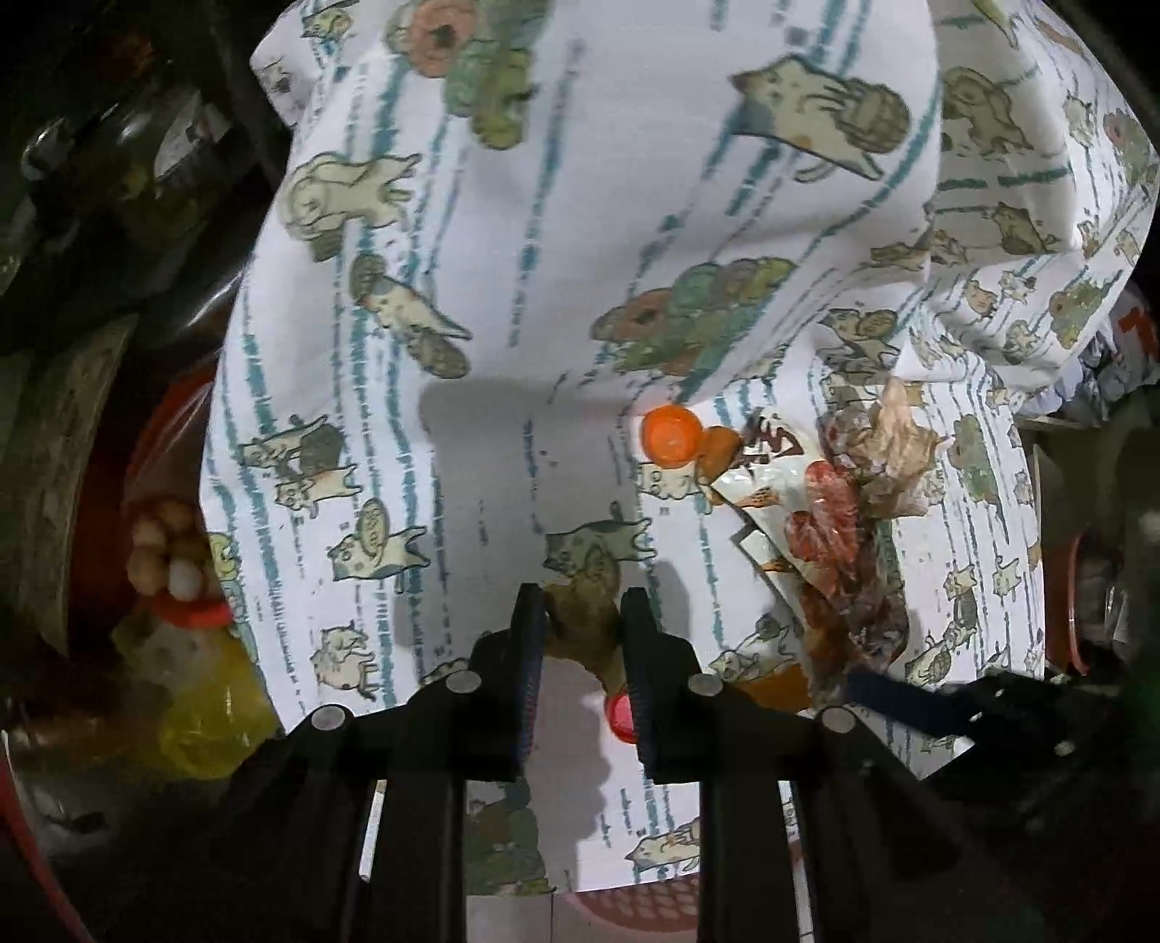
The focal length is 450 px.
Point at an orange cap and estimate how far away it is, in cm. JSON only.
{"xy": [670, 430], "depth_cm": 21.5}
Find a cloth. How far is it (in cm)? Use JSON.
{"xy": [541, 220], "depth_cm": 8.4}
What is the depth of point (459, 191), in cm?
9.3
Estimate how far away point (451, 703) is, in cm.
7.1
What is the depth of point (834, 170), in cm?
7.3
